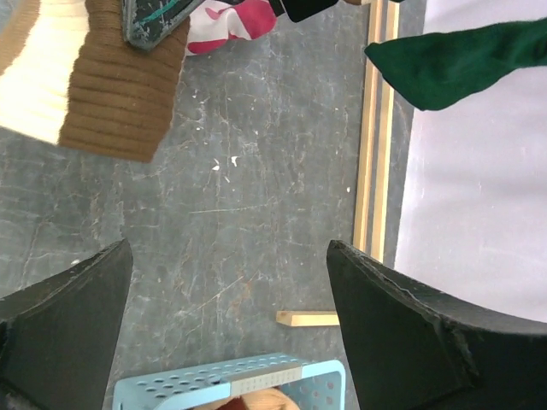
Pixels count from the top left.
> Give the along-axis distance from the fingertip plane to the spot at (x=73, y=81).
Still 0.068 m.
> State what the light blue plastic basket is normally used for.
Holding and storing things.
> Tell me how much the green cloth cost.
I can't tell the green cloth's price from a photo.
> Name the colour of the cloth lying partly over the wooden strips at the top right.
Dark green.
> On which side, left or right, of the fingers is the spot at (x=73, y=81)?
Left, no doubt.
